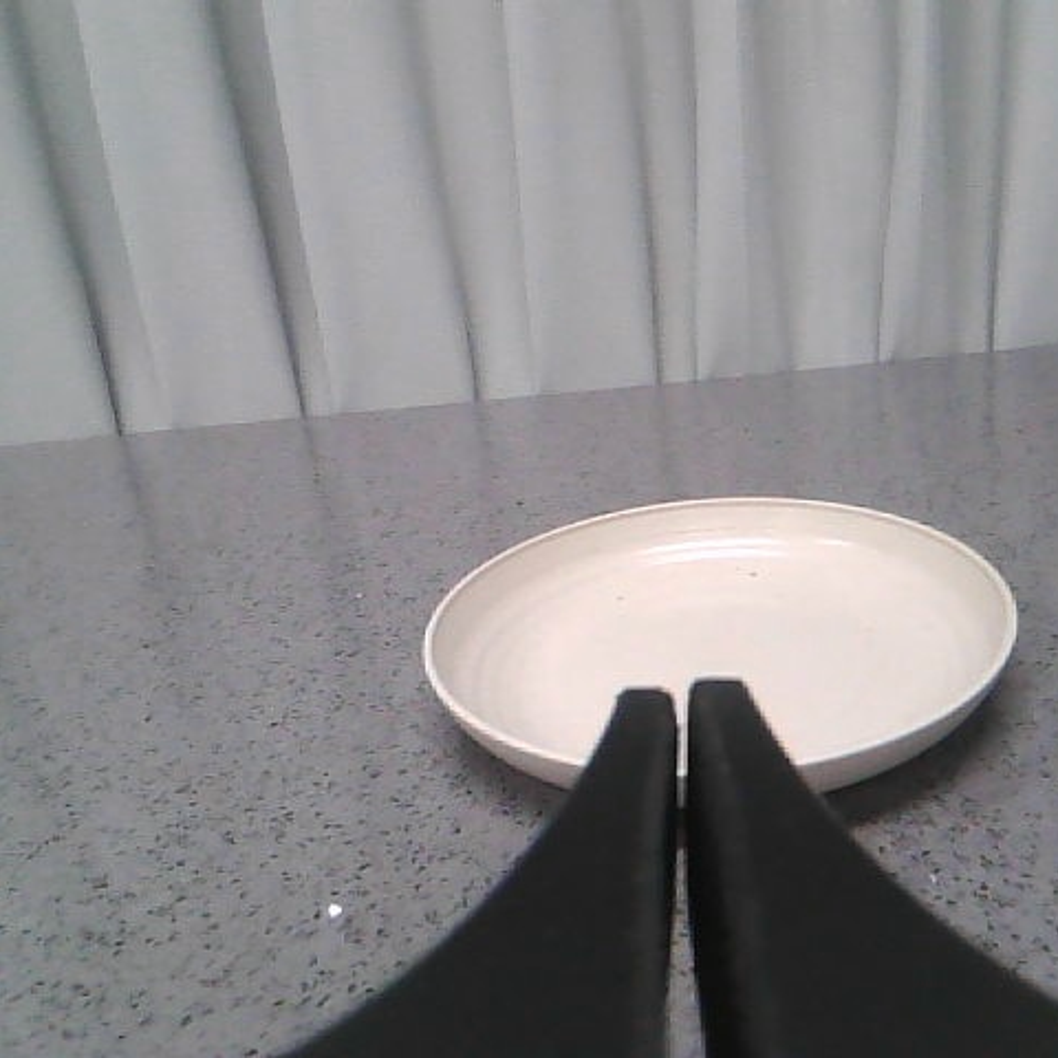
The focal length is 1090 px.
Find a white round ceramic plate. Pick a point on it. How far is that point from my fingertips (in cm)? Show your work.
Where the fingertips would meet: pixel (677, 761), depth ≈ 12.0 cm
White round ceramic plate: pixel (865, 627), depth ≈ 39.4 cm
Ahead = object depth - fingertip depth = 39.4 - 12.0 = 27.4 cm
Right of the fingertips ≈ 6.8 cm
Down from the fingertips ≈ 2.0 cm
Total distance = √(ahead² + right² + down²) = √(27.4² + 6.8² + 2.0²) = 28.3 cm
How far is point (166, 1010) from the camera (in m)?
0.259
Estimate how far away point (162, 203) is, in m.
0.705
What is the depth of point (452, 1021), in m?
0.061
